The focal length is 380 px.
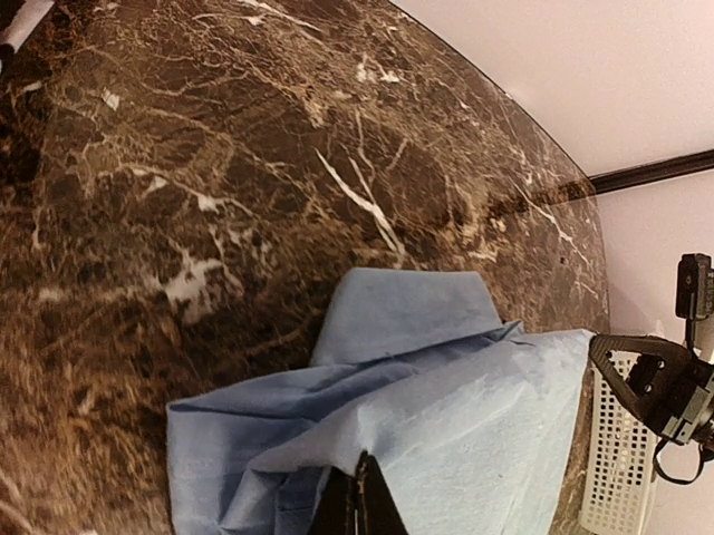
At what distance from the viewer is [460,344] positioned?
0.696 ft

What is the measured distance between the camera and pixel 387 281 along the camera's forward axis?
199 mm

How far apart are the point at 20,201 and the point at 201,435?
0.11 m

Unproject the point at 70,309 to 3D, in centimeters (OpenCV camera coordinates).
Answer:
(-9.8, 1.4, 11.1)

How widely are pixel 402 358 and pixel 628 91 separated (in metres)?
0.49

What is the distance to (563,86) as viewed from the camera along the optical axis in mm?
395

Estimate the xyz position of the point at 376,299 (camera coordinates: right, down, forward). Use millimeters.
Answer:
(15, 15, 191)

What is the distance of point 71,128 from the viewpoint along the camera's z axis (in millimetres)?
115

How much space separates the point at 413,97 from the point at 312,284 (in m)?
0.17

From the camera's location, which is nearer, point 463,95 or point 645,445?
point 463,95

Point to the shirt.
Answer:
[469,401]

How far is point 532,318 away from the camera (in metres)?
0.34

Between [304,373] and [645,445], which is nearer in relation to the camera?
[304,373]

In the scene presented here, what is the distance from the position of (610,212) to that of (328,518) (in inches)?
32.81

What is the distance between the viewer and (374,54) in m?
0.23

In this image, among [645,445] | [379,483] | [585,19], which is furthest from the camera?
[645,445]

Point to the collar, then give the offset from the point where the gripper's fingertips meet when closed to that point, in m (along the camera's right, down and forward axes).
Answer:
(407,312), offset (0.029, -0.031, 0.107)

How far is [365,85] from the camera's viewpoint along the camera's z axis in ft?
0.74

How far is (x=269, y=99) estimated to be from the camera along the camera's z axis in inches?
6.96
